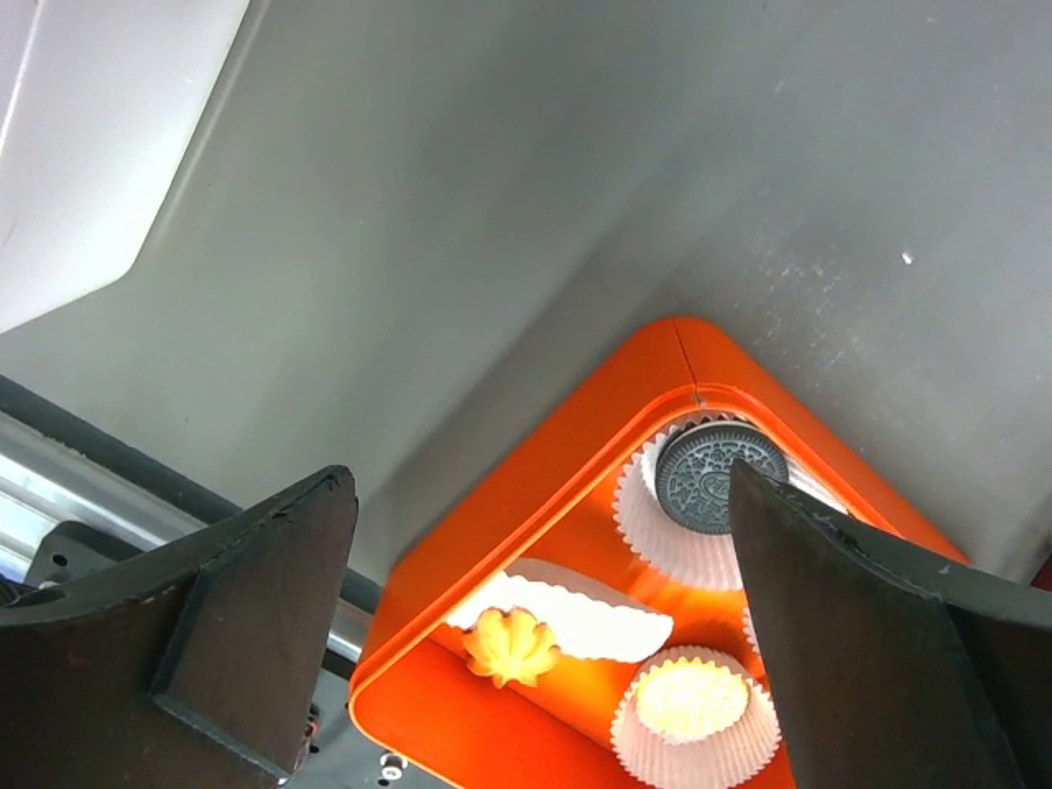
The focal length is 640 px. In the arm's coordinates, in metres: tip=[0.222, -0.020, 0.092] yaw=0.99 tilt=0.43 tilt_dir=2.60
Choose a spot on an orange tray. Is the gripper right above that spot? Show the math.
Orange tray: pixel (543, 505)
Where the gripper would land: (545, 352)
Offset right in the picture ≈ 0.000 m
Offset up in the picture ≈ -0.027 m
Picture right, in the arm's axes = (cos(yaw), sin(yaw)) = (cos(0.99), sin(0.99)) = (0.549, 0.836)
Picture up, in the arm's axes = (-sin(yaw), cos(yaw)) = (-0.836, 0.549)
Move = offset right × picture right + offset up × picture up = 0.000 × (0.549, 0.836) + (-0.027) × (-0.836, 0.549) = (0.023, -0.015) m
Target = tip + move = (0.222, -0.020) + (0.023, -0.015) = (0.245, -0.035) m
Distance to move = √(0.023² + (-0.015)²) = 0.027 m
Lined up (within 0.02 m)? 0.027 ≥ 0.02, so no
